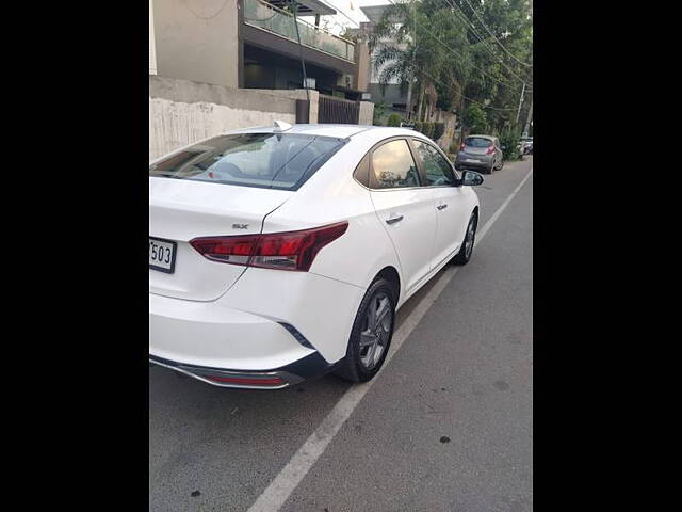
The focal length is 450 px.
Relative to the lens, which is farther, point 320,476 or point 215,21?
point 215,21

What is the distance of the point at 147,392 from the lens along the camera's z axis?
1217mm

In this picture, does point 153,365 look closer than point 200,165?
Yes

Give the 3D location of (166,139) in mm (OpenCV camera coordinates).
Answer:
(-3160, -2116, 8219)

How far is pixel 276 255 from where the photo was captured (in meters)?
2.07

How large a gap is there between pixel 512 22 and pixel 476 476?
38447mm

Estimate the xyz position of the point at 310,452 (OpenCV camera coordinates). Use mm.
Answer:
(-154, 999, 2303)

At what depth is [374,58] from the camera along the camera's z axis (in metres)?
22.6

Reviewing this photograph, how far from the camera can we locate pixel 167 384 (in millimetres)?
2807

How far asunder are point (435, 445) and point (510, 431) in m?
0.47

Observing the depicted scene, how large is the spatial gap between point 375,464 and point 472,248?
162 inches

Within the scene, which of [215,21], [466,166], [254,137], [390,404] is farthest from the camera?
[466,166]

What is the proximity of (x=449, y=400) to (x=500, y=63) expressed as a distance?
34.0 metres

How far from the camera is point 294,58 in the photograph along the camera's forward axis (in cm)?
1756

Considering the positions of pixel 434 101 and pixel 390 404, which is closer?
pixel 390 404

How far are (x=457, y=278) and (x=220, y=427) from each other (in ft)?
10.8

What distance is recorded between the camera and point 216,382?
7.00 feet

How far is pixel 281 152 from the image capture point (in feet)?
9.46

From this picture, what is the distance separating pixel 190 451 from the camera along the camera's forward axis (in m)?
2.29

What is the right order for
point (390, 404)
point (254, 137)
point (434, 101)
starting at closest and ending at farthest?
point (390, 404) < point (254, 137) < point (434, 101)

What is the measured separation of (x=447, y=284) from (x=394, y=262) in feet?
6.76

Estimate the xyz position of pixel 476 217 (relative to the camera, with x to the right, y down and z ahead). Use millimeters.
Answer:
(1659, -475, 5535)

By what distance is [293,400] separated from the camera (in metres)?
2.71
